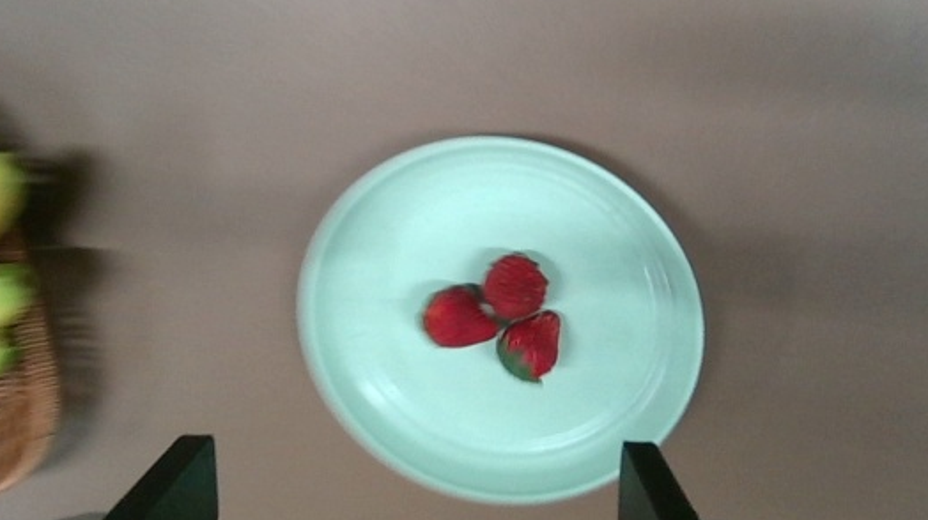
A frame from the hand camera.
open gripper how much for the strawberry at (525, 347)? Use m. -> 0.029 metres
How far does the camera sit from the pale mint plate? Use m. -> 0.349 metres
